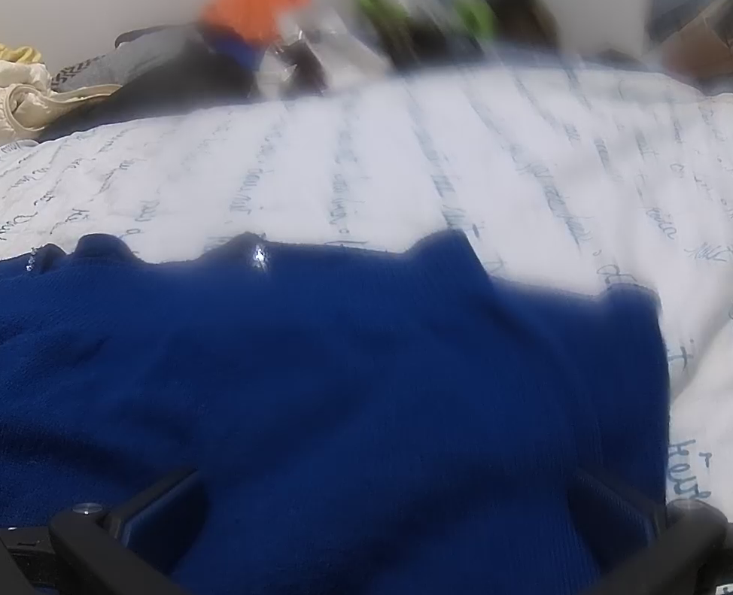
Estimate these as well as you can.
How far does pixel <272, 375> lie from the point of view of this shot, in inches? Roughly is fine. 6 inches
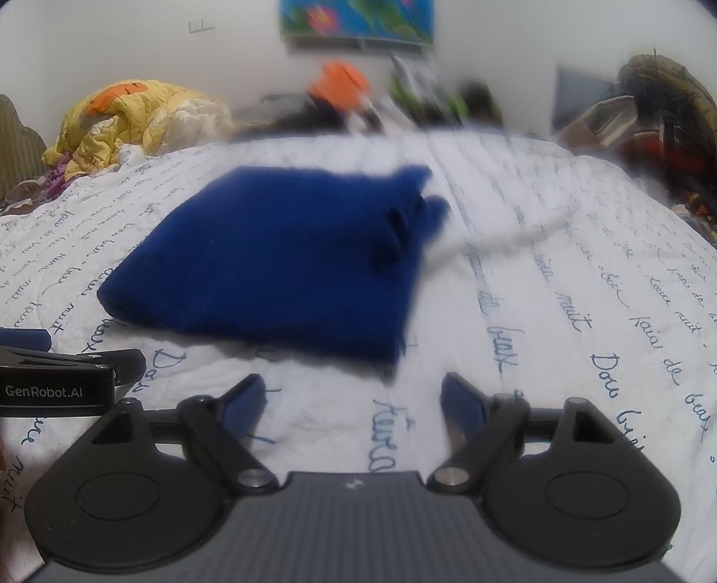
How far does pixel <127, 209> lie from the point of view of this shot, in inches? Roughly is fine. 15 inches
